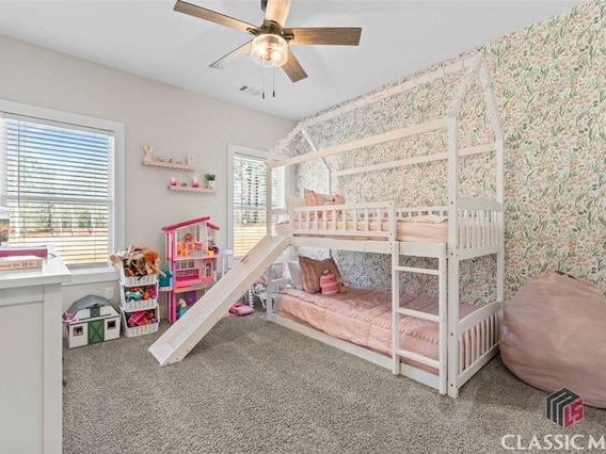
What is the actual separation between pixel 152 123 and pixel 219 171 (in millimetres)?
938

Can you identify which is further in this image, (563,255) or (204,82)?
(204,82)

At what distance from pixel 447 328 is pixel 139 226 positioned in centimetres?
311

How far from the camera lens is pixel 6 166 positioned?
267 centimetres

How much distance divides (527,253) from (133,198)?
3.82 m

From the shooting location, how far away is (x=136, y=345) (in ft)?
9.03

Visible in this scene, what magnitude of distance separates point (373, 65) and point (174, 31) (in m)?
1.89

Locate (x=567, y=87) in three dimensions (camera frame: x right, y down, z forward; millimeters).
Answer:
(2058, -1087, 2508)

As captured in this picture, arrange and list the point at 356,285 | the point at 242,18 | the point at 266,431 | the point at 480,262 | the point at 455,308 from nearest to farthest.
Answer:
1. the point at 266,431
2. the point at 455,308
3. the point at 242,18
4. the point at 480,262
5. the point at 356,285

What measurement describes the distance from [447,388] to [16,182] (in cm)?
387

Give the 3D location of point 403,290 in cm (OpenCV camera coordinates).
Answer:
(113, 71, 354)

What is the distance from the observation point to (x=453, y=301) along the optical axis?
2065 millimetres

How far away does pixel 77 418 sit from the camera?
1.73 metres

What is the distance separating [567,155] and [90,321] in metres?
4.24

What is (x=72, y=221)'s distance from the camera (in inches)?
119

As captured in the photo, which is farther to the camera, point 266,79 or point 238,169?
point 238,169

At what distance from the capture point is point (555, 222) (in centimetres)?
257

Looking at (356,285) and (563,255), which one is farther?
(356,285)

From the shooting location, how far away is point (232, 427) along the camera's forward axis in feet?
5.58

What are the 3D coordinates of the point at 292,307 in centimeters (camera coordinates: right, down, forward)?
(-11, 85, 330)

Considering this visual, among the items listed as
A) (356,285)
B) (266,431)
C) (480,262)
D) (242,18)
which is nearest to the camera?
(266,431)

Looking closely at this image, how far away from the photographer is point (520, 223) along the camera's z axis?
2743 millimetres

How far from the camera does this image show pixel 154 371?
229 cm
